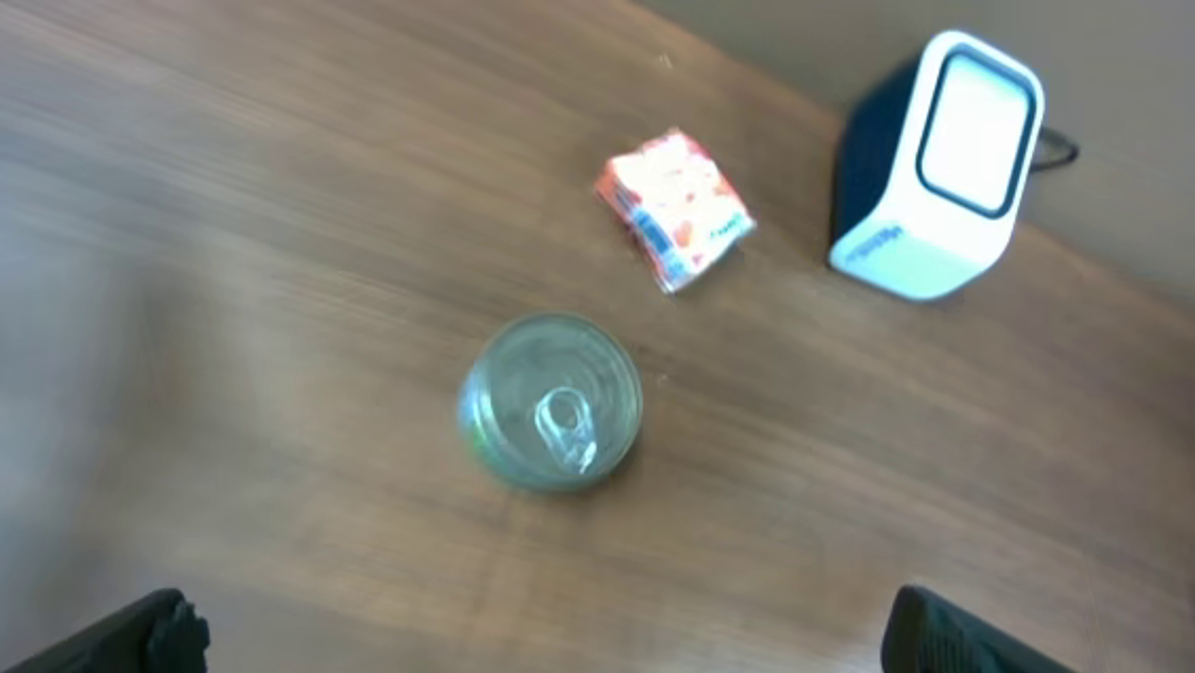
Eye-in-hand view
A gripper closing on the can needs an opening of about 7.5 cm.
